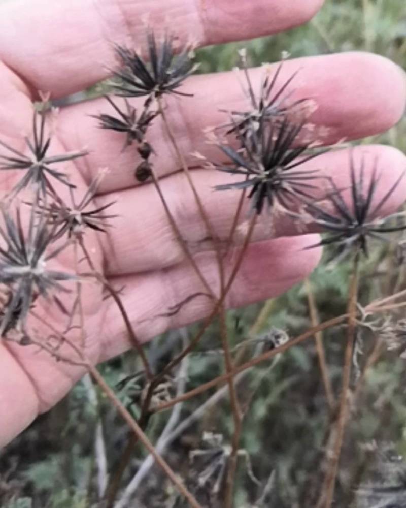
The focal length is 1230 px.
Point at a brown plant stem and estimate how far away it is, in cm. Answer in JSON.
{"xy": [252, 362], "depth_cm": 31.4}
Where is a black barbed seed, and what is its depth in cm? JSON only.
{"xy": [272, 164], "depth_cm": 29.4}
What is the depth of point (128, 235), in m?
0.40
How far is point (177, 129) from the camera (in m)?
0.39
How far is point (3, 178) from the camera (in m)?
0.39
